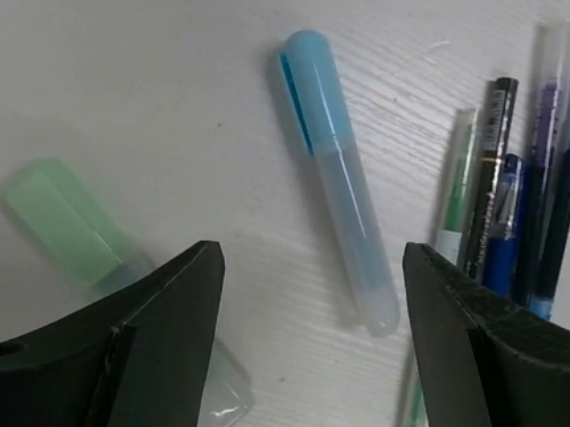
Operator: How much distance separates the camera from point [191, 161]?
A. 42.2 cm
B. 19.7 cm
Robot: B
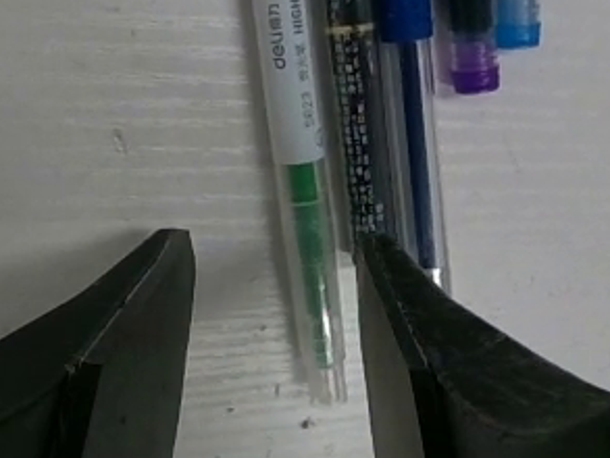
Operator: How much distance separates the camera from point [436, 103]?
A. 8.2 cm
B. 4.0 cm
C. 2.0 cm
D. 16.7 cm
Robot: D
